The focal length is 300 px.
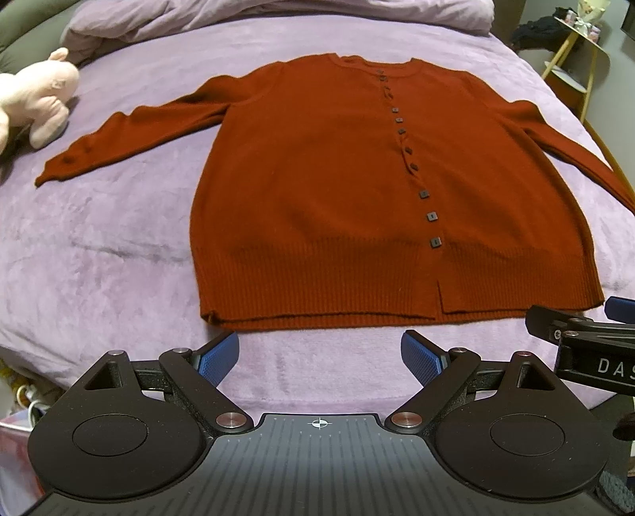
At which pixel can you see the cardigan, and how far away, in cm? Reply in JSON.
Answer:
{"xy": [357, 191], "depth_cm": 28.9}

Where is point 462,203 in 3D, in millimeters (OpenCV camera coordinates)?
(152, -62, 283)

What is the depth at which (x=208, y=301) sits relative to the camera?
22.1 centimetres

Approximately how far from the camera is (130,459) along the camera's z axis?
1.62 inches

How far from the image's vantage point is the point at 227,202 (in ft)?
0.93

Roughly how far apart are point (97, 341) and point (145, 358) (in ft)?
0.21

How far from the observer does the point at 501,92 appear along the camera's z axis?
1.469ft

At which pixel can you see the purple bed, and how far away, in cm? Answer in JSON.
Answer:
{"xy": [99, 258], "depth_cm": 26.8}

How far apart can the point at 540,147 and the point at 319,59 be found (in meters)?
0.42

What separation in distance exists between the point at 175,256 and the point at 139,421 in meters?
0.24

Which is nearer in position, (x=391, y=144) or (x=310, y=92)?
(x=391, y=144)

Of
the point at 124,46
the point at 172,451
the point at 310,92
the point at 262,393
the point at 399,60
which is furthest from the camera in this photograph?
the point at 124,46

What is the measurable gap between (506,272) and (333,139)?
24.2 centimetres

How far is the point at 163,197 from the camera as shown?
0.30 metres

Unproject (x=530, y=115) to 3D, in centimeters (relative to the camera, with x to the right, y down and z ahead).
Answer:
(38.3, -26.4, 38.5)

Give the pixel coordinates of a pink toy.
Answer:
(36, 99)

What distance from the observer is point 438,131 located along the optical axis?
1.150ft

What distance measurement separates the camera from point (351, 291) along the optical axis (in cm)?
24.8

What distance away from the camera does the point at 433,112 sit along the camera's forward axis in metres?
0.38

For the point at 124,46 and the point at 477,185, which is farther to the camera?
the point at 124,46
